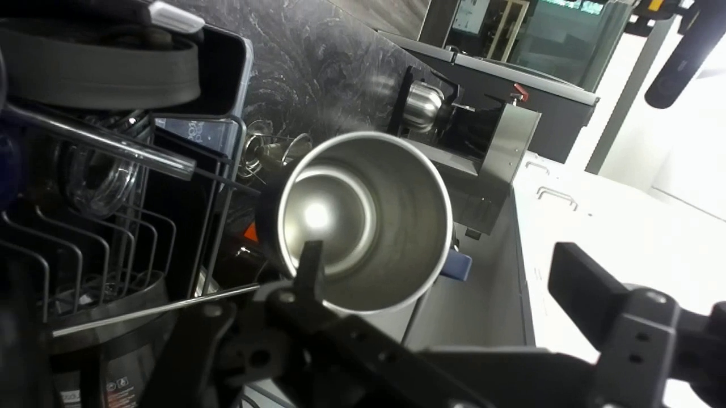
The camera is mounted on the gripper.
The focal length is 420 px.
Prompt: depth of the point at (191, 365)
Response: 0.088 metres

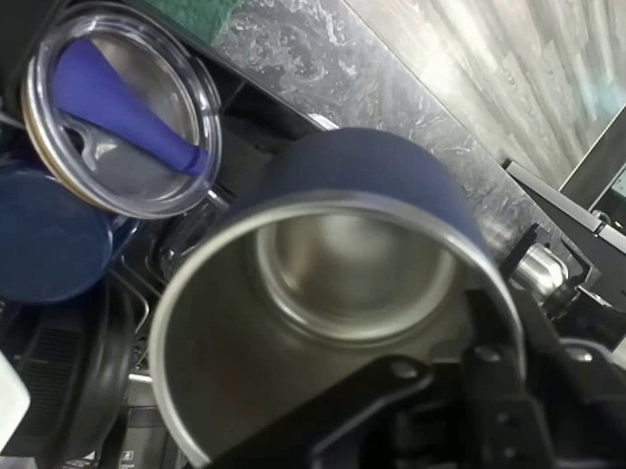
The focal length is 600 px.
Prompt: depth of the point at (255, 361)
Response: 0.192 metres

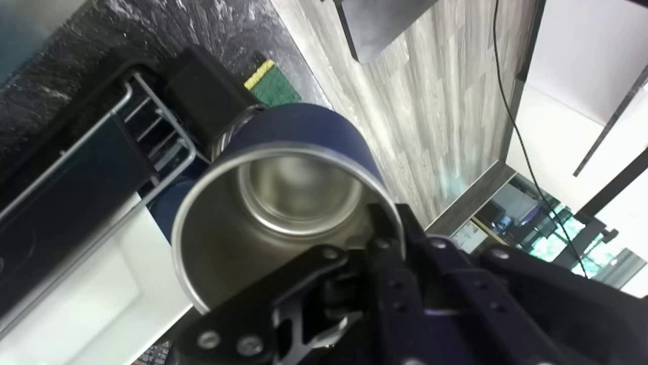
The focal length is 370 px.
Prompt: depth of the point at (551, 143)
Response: 3.780 metres

